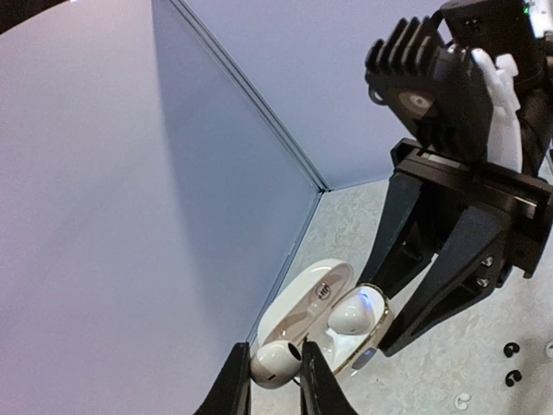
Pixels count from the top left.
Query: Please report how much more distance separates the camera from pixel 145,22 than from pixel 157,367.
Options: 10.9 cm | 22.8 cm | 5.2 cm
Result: 10.9 cm
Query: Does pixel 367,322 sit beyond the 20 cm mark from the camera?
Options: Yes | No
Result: No
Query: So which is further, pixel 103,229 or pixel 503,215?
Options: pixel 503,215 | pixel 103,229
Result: pixel 103,229
